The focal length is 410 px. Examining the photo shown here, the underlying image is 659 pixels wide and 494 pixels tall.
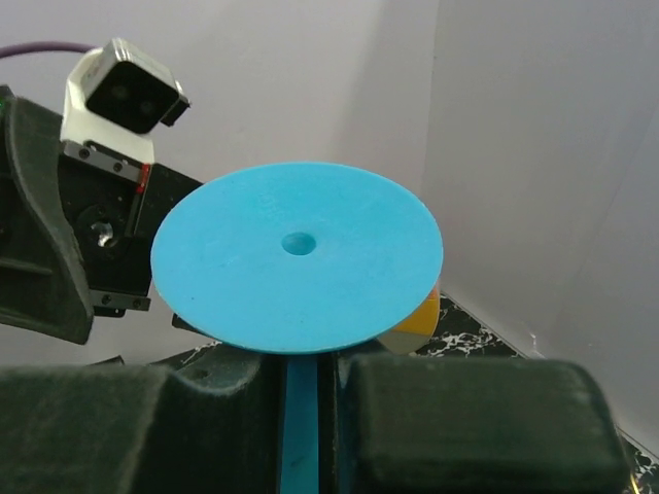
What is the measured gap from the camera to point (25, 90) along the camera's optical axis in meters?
0.562

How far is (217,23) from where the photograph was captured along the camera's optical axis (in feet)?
2.057

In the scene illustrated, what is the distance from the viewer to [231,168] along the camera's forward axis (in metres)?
0.745

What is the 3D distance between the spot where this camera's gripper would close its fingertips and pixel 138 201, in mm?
160

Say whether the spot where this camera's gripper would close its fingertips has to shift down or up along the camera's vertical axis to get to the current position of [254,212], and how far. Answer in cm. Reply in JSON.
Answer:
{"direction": "up", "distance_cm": 2.7}

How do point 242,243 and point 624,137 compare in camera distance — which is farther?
point 624,137

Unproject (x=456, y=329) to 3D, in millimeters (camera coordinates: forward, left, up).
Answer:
(870, -272, -170)

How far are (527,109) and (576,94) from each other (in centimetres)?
8.5

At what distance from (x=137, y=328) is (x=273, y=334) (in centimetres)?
83.6

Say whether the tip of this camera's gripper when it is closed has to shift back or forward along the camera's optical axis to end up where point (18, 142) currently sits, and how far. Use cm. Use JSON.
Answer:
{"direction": "forward", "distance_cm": 2.9}

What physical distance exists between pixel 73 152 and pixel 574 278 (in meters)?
0.749

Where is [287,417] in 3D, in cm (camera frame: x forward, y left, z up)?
(10.1, 1.1, -4.2)

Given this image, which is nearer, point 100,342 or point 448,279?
point 100,342

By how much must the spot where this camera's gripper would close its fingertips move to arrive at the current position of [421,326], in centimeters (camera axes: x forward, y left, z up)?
(56.7, -17.0, -11.7)

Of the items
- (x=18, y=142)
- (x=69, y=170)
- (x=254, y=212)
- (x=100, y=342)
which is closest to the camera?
(x=254, y=212)

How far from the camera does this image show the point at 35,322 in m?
0.165

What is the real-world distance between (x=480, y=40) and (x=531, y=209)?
32.2cm

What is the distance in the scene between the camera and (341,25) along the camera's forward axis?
0.714 metres

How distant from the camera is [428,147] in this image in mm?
928

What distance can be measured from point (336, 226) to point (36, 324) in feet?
0.452

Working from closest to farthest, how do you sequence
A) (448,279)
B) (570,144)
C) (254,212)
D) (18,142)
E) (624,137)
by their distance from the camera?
(254,212) → (18,142) → (624,137) → (570,144) → (448,279)

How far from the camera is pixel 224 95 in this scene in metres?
0.682

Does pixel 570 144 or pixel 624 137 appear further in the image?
pixel 570 144

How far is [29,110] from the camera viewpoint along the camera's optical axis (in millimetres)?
186

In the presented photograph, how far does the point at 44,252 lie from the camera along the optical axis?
17.2 cm

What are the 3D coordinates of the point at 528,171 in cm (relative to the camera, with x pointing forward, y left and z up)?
(72.5, -35.8, 14.3)

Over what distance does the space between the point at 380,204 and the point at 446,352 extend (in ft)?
2.510
